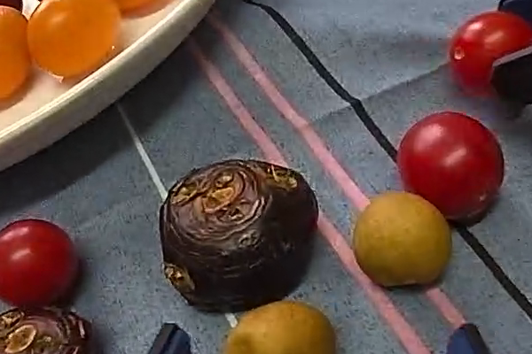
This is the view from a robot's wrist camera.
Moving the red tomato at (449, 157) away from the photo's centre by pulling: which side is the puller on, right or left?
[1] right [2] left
1
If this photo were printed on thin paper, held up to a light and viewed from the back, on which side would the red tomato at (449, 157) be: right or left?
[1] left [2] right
1
